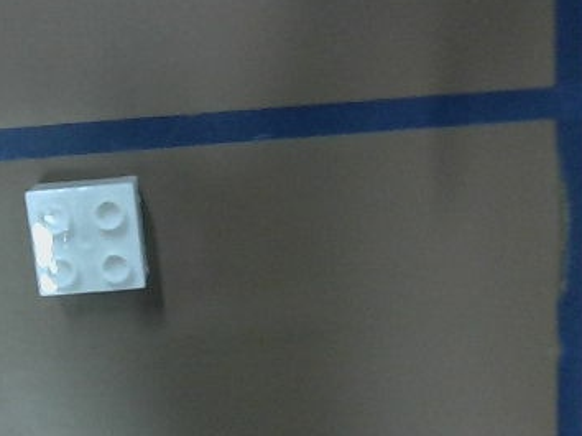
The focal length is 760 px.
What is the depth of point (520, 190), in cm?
24.0
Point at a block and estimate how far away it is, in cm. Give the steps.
Pixel: (86, 222)
Edge pixels: (31, 242), (142, 231)
Span in pixels = √((142 − 31)² + (242 − 231)²) = 112 px
True span ≈ 3.5 cm
Depth = focal length × true span / span in pixels = 760 × 3.5 / 112 = 23.8 cm
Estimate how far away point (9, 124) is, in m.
0.235
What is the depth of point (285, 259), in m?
0.245
